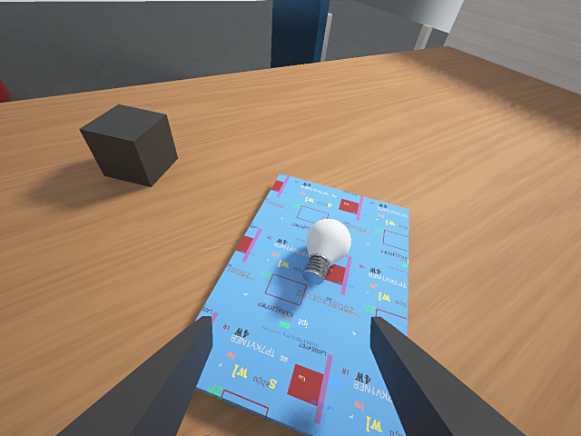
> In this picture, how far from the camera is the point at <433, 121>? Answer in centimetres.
37.8
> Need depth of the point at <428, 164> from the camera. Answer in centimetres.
30.2
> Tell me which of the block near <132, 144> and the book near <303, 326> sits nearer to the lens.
book
